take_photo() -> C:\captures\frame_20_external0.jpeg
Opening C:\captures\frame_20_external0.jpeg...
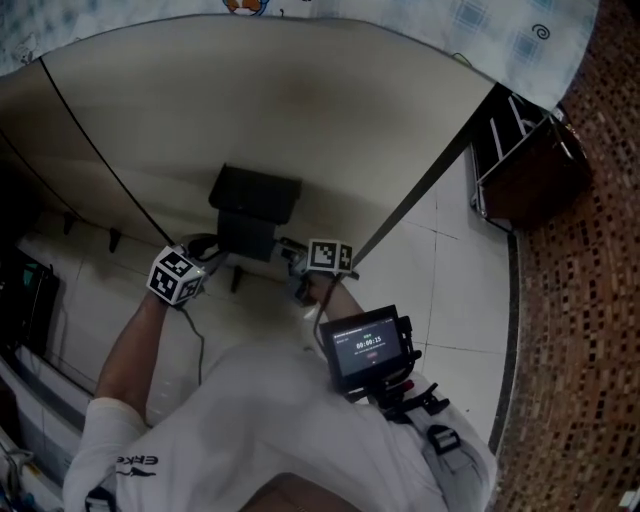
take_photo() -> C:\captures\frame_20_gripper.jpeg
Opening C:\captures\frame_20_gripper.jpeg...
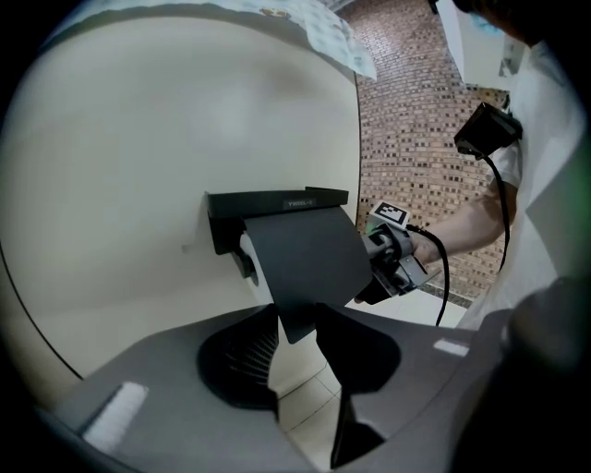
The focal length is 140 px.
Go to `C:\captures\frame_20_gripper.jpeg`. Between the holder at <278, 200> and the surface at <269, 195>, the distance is 0.010 metres.
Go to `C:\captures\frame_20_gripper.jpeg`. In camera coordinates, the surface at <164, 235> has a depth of 0.147 metres.
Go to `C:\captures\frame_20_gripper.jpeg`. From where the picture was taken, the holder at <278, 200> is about 0.122 metres away.
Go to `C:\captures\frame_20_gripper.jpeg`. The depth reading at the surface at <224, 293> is 0.219 metres.
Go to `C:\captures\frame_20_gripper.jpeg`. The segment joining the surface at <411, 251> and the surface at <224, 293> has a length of 0.320 metres.
